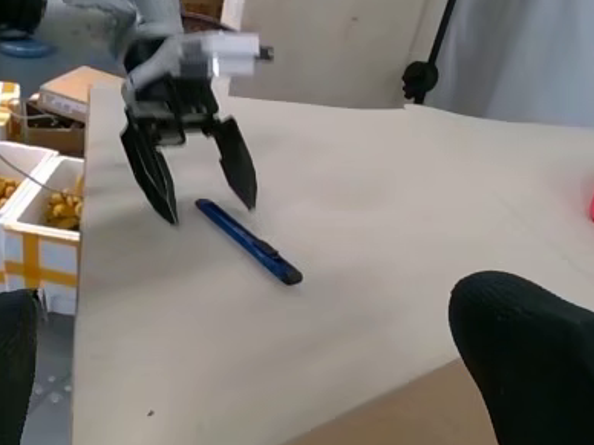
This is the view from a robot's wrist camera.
1. I need to know: is pixel (311,395) over 0.5 m from the camera? Return JSON.
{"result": false}
2. distance camera pixel (126,2)
Measure in m. Return JSON.
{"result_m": 0.410}
3. Pixel (264,236) closer than 0.3 m to the lens? Return JSON.
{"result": false}
4. How far away does pixel (146,384) sit from the point where this was shot (m)? Return JSON.
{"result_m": 0.292}
5. Need the farther of pixel (13,29) and pixel (147,444) from the camera. Return JSON.
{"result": "pixel (13,29)"}
6. Give me the depth of pixel (97,373). Measure in m. Return JSON.
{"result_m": 0.291}
